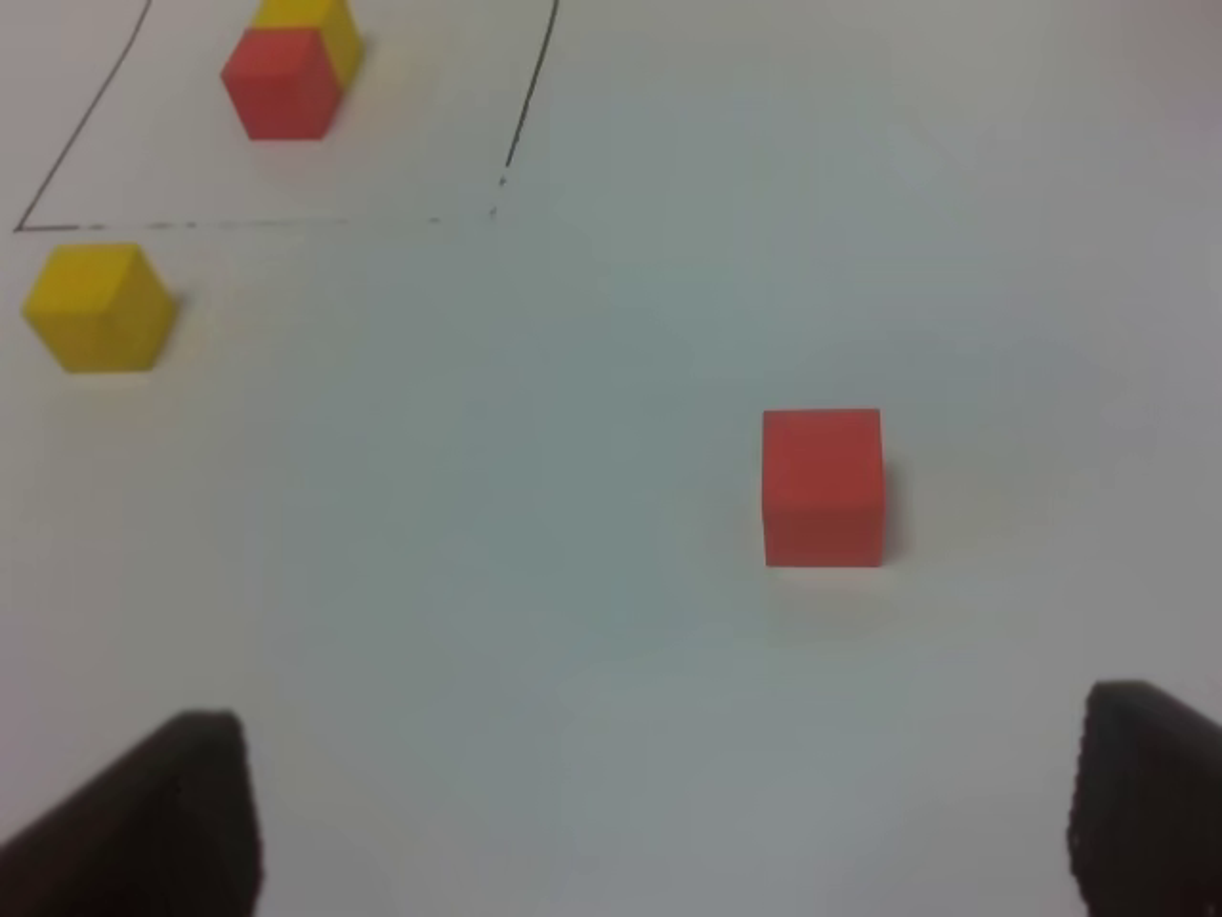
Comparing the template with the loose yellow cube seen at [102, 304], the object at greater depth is the template.
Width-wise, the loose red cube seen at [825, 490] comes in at 4 cm.
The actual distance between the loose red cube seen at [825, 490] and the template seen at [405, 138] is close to 33 cm.
